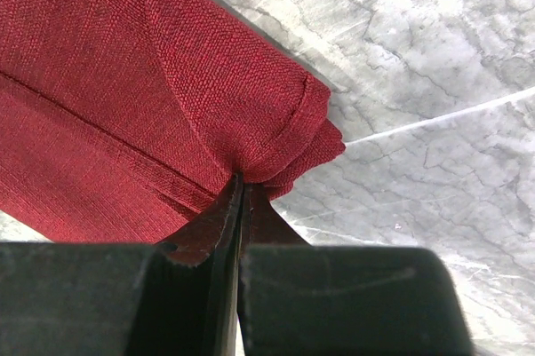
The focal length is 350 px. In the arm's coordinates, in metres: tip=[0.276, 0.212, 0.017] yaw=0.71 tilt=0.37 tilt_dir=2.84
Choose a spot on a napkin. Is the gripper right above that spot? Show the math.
Napkin: pixel (74, 81)
Going straight down, the gripper lands at: (246, 178)
Error right in the picture ≈ -0.068 m
Error up in the picture ≈ 0.042 m
Picture right, in the arm's axes = (cos(yaw), sin(yaw)) = (cos(0.71), sin(0.71)) = (0.758, 0.652)
Picture up, in the arm's axes = (-sin(yaw), cos(yaw)) = (-0.652, 0.758)
Move = error right × picture right + error up × picture up = -0.068 × (0.758, 0.652) + 0.042 × (-0.652, 0.758) = (-0.079, -0.013) m
Goal = tip + move = (0.276, 0.212) + (-0.079, -0.013) = (0.197, 0.199) m
Distance to move = √((-0.079)² + (-0.013)²) = 0.080 m
Lined up (within 0.02 m)? 0.080 ≥ 0.02, so no
